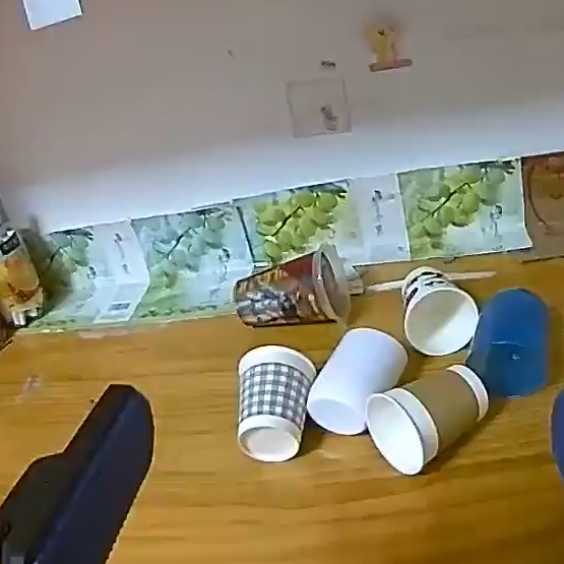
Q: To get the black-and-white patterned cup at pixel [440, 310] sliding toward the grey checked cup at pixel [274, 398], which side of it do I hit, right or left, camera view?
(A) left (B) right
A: B
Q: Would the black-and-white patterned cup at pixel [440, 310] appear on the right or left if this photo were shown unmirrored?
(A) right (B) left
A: A
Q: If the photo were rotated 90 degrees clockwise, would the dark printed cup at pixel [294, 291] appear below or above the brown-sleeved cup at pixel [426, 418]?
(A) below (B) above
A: B
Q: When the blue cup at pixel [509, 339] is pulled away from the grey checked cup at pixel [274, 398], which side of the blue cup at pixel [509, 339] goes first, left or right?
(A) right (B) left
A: A
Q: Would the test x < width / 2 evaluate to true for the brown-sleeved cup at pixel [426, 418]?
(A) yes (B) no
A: B
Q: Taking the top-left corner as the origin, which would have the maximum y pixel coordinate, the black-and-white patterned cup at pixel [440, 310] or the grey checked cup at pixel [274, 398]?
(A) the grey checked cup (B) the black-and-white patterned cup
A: A
